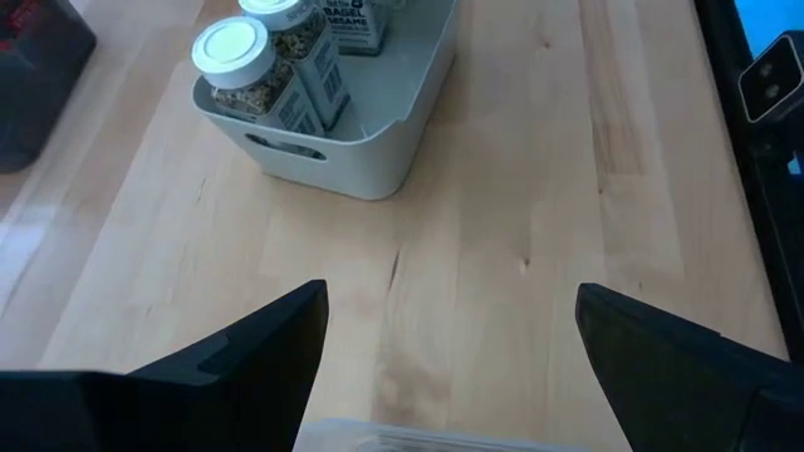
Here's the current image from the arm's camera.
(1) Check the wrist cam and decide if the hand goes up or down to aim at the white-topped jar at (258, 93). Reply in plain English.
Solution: Shift up.
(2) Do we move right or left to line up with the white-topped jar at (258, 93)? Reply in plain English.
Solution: Left, no doubt.
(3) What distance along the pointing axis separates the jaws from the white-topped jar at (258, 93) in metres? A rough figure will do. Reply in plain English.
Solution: 0.16 m or so.
